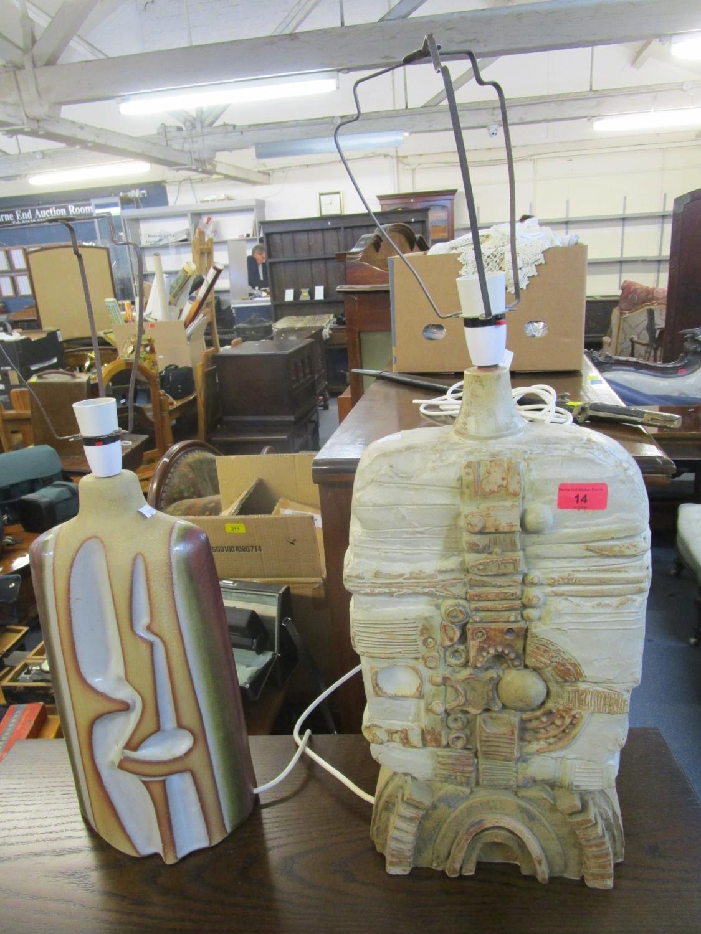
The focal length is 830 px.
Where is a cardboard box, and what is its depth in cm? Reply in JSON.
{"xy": [275, 538], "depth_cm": 139.3}
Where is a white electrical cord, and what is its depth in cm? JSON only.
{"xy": [527, 413], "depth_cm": 93.1}
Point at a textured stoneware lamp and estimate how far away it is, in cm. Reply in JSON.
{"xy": [495, 619], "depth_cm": 77.9}
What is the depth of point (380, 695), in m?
0.815
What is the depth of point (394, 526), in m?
0.783
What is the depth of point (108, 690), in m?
0.821
